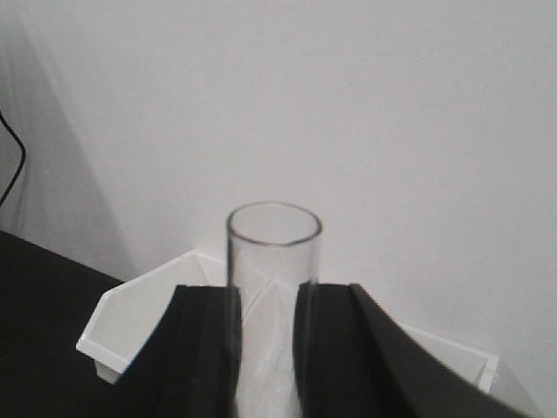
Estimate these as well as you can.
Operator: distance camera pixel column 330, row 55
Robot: Depth: 608 mm.
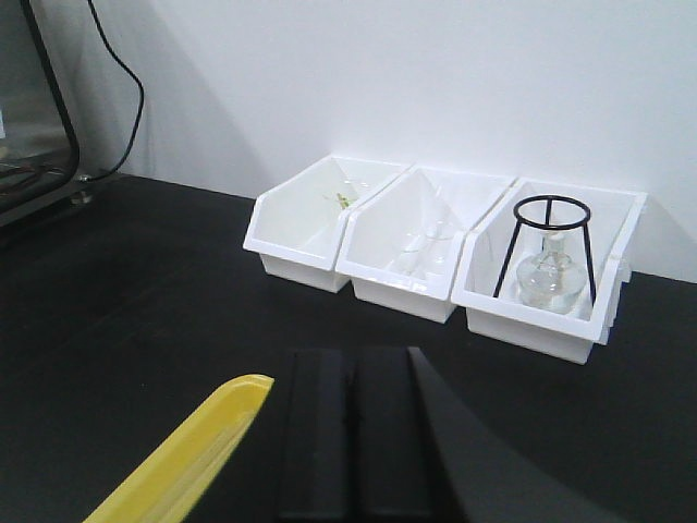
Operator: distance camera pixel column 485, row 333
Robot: Depth: 627 mm.
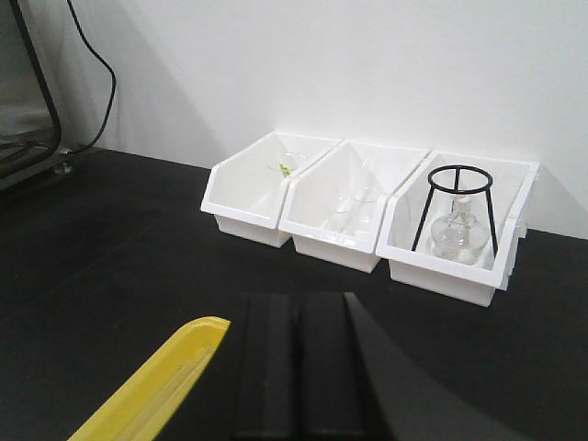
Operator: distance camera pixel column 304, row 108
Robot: Depth: 842 mm.
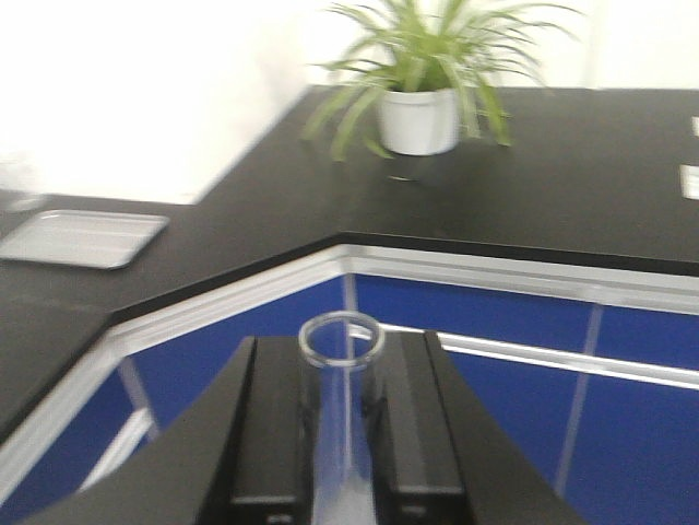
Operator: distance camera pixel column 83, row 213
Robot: Depth: 950 mm.
